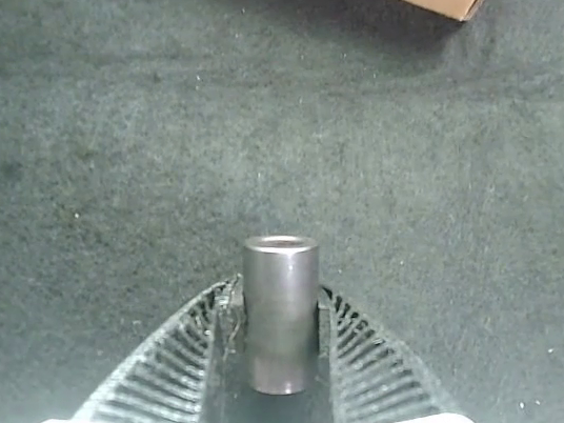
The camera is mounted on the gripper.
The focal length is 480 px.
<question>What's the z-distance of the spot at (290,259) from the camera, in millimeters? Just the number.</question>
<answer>115</answer>
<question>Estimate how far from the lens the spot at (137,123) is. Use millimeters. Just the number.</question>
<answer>159</answer>
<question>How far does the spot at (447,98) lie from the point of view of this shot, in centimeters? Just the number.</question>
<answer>16.6</answer>
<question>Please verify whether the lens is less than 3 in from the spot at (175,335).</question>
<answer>no</answer>
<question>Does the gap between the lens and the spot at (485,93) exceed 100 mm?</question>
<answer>yes</answer>
